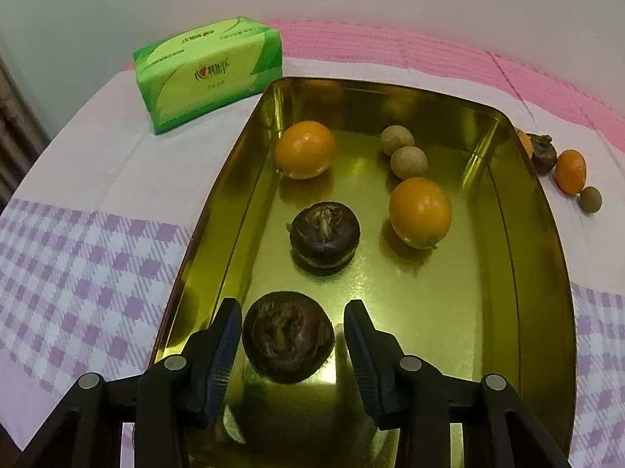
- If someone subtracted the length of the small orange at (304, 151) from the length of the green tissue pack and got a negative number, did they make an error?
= yes
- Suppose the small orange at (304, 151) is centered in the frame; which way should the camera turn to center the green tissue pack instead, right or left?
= left
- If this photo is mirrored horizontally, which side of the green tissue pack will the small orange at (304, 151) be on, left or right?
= left
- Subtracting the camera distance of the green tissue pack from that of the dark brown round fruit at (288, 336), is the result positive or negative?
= negative
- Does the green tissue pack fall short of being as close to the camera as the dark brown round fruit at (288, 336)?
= yes
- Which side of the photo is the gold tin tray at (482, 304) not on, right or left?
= left
